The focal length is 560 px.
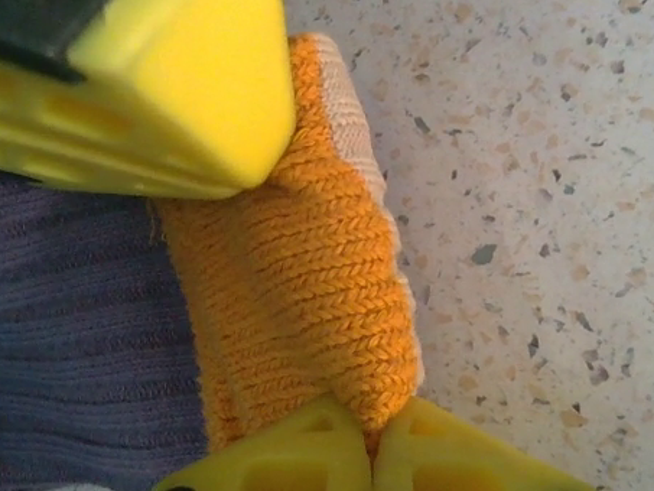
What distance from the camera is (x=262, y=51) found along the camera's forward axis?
78 mm

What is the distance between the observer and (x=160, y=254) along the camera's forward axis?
0.118 metres

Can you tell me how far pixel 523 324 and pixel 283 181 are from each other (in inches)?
1.99

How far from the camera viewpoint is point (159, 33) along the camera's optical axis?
0.061m

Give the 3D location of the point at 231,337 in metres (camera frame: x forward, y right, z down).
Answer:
(0.101, -0.017, 0.016)

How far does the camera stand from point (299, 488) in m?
0.072

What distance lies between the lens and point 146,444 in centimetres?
12.3

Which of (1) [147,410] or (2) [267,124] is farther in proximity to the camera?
(1) [147,410]

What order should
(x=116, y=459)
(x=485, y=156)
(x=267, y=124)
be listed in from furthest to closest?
1. (x=116, y=459)
2. (x=485, y=156)
3. (x=267, y=124)

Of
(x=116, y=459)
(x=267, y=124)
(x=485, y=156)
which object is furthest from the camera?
(x=116, y=459)

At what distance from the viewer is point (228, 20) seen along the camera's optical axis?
2.75 inches

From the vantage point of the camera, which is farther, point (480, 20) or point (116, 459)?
point (116, 459)

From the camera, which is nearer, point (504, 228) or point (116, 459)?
point (504, 228)

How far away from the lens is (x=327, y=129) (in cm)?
9.1

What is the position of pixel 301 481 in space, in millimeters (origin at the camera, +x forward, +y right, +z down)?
(72, -3, 30)

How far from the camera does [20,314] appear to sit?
0.125 metres

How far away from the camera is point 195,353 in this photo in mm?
118

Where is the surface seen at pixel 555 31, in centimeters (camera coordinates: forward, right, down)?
(10.1, 4.3, -4.0)

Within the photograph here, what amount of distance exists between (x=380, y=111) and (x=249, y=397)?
0.061 metres

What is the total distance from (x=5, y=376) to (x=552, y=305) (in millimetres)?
118

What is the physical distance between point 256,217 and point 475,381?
0.051 meters

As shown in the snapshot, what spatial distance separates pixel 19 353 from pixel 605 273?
4.77 inches

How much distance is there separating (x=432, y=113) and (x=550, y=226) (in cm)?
3.2
